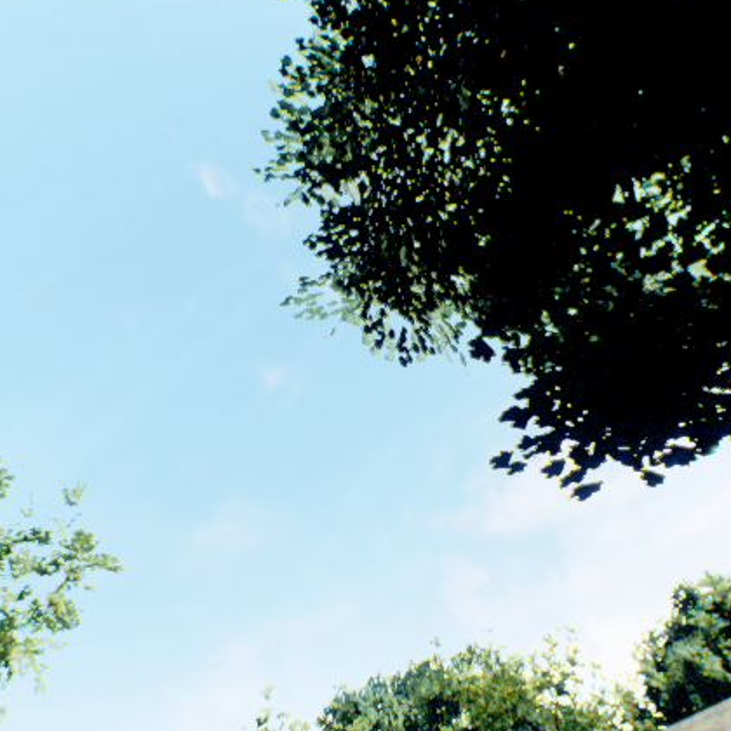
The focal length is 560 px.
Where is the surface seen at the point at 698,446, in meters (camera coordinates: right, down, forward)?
(6.03, 1.53, 10.01)

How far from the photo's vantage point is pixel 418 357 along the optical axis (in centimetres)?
1891

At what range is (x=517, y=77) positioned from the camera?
45.5ft

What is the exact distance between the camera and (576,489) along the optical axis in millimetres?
8941

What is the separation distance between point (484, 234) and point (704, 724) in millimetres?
31035

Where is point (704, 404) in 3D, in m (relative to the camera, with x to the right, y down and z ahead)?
(5.65, 0.72, 9.31)

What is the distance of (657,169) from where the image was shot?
902 cm

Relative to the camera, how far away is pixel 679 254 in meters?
8.87

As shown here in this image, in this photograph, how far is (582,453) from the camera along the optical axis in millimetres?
12059

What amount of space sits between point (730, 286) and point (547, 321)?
660 cm

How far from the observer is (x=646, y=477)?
38.9ft

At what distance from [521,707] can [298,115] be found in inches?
2864

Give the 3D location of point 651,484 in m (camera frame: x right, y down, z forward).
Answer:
(6.20, 2.65, 11.87)

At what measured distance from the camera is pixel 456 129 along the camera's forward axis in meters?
15.8

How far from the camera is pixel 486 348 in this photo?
11.9 m
